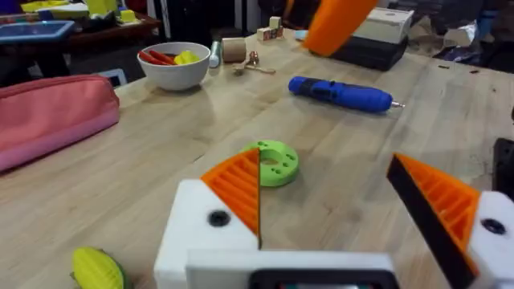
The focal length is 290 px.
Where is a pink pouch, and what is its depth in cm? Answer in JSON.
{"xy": [58, 109], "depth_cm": 46.2}
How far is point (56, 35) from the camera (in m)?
1.179
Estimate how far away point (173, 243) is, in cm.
13.7
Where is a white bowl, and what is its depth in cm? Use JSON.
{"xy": [175, 77], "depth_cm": 59.5}
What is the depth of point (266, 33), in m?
0.944
